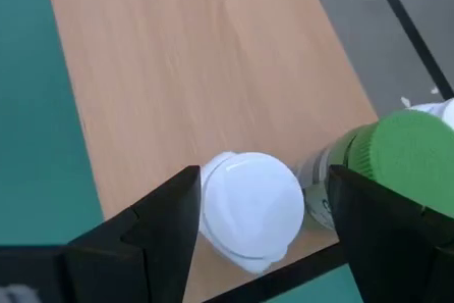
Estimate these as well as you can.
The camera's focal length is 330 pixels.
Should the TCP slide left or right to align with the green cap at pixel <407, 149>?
Right, that's it.
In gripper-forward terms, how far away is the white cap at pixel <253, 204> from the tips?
The white cap at pixel <253, 204>: 0.4 in.
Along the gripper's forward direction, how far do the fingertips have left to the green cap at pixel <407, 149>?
It's 0.8 in.
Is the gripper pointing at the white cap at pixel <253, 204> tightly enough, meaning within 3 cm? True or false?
true
